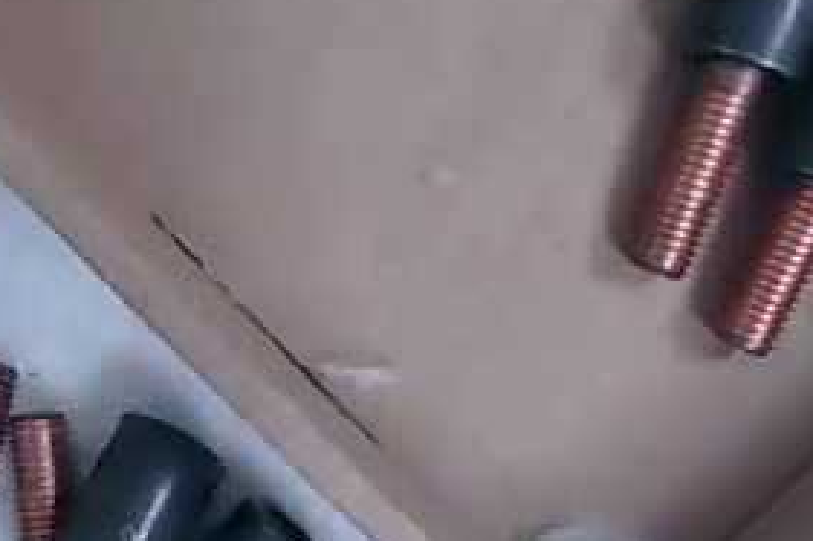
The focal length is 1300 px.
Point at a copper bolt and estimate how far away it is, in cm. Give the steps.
Pixel: (707, 146)
Edges: (657, 274), (739, 64)
Apparent size = √((739 - 657)² + (274 - 64)²) = 225 px
Actual size ≈ 3.1 cm
Distance from the camera = focal length × actual size / apparent size = 1300 × 3.1 / 225 = 17.9 cm
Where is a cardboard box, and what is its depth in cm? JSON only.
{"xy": [316, 67], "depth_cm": 19.2}
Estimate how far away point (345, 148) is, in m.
0.19
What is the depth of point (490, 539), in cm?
20.4
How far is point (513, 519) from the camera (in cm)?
20.4
